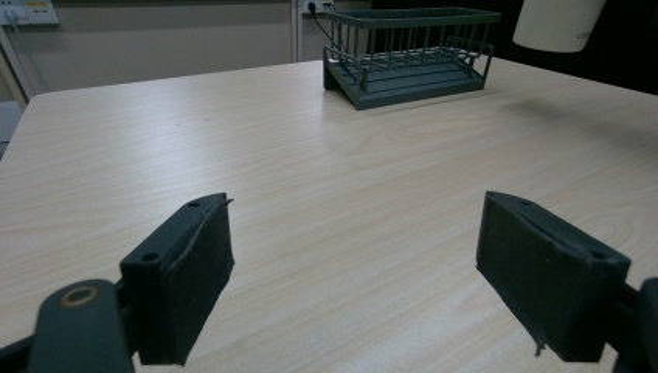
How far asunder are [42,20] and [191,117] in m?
1.47

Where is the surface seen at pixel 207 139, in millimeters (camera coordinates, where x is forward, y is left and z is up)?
(347, 126, 49)

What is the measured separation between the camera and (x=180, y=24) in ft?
5.07

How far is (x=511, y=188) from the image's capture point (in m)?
0.28

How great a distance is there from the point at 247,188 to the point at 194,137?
0.12 m

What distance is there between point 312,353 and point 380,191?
14.5cm

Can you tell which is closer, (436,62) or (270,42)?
(436,62)

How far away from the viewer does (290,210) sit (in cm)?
24.8

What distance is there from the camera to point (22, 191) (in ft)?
0.85

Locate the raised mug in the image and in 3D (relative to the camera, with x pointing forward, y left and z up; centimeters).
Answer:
(553, 24), at (38.2, -25.6, 18.6)

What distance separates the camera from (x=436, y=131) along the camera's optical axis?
1.234 ft

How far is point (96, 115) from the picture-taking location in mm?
392

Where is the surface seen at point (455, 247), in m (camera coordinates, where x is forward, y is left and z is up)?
(0.220, -0.082, -0.040)

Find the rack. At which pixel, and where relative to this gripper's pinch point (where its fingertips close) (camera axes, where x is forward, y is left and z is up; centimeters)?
(412, 53), offset (42.7, -12.3, 22.1)

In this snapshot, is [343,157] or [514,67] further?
[514,67]

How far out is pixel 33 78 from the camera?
55.35 inches

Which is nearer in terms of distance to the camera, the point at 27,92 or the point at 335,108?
the point at 335,108

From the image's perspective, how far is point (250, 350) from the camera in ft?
0.52

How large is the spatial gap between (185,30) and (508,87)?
1.52 metres
